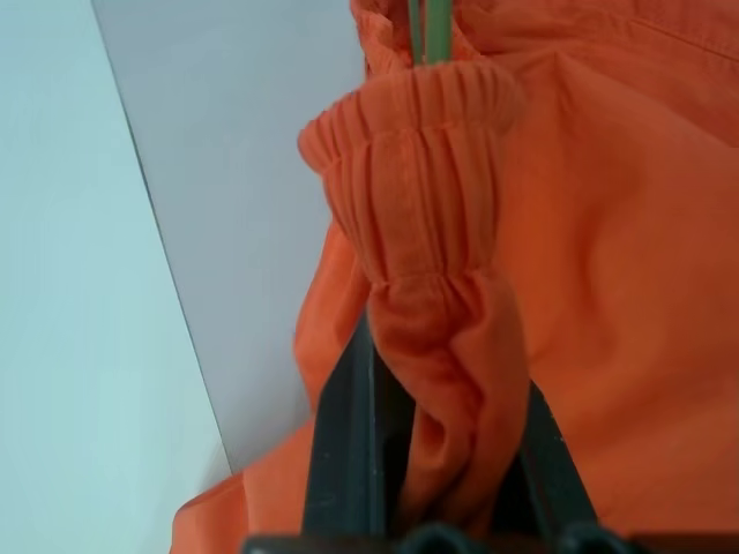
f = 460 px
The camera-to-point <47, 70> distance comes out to 33 centimetres.
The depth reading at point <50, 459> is 30 centimetres.
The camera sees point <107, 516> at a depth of 29 centimetres.
